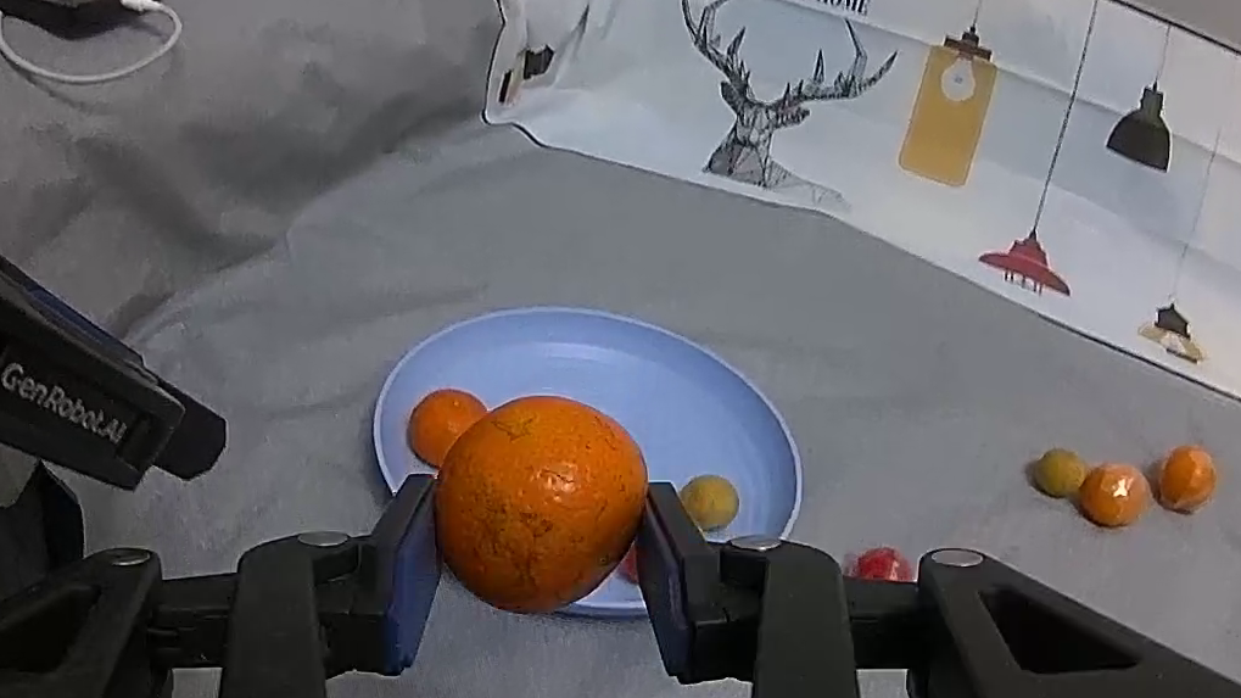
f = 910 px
Of the blue plate at (697, 419) and the yellow-green fruit at (717, 496), the one nearer the lens is the yellow-green fruit.
To grasp the orange fruit at (541, 496), the gripper must open about 1.3 inches.
